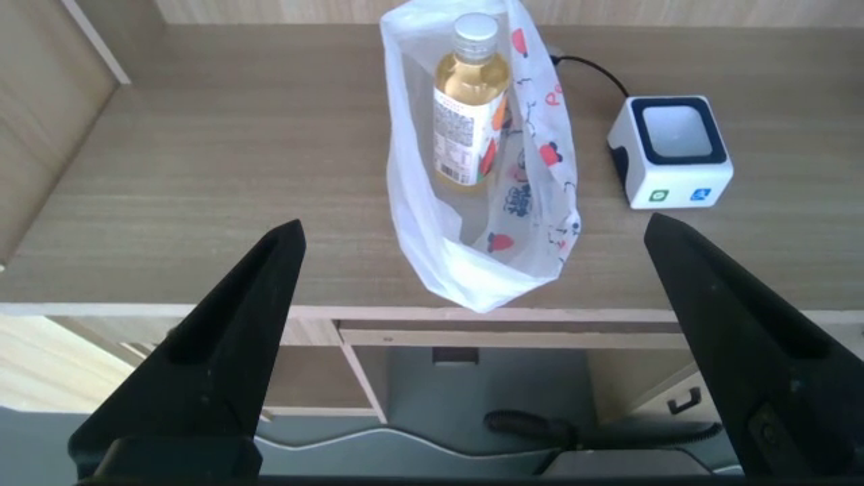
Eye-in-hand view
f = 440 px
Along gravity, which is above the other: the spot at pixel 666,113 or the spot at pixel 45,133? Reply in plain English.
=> It's the spot at pixel 666,113.
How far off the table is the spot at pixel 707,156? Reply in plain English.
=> It's 58mm up.
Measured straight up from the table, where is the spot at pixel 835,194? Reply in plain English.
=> It's 0mm up.
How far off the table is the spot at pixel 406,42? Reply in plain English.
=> It's 99mm up.
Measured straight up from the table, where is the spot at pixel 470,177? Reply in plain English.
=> Its height is 27mm.
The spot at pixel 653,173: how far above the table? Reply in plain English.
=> Its height is 53mm.
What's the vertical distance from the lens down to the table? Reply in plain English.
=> The camera is at 386mm.
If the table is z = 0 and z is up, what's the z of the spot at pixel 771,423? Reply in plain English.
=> Its height is 301mm.
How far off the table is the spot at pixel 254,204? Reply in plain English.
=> It's 0mm up.
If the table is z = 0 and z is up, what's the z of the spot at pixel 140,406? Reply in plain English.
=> Its height is 311mm.
